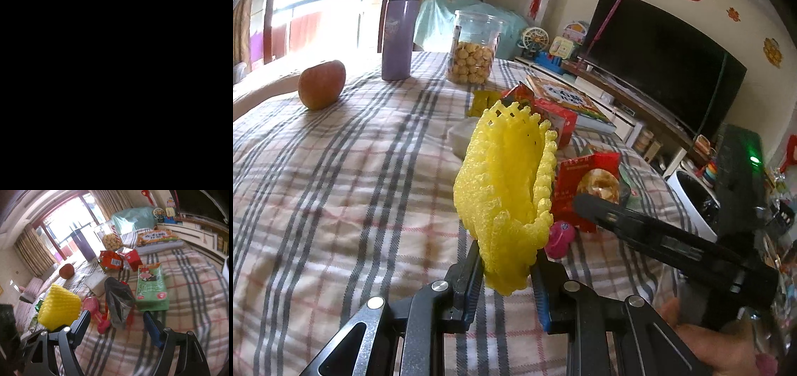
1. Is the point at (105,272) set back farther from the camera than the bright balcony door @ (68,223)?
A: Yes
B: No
B: No
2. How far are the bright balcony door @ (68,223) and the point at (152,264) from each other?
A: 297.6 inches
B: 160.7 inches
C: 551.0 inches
B: 160.7 inches
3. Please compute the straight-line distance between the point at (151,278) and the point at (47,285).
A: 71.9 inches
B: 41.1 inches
A: 71.9 inches
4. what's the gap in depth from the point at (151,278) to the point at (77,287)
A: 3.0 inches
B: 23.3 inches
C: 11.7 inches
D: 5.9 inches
D: 5.9 inches
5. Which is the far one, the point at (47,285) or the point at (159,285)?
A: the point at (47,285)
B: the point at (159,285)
A: the point at (47,285)
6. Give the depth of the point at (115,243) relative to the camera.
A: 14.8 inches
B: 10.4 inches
A: 14.8 inches
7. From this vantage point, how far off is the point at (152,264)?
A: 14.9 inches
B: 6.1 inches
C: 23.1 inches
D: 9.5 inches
B: 6.1 inches
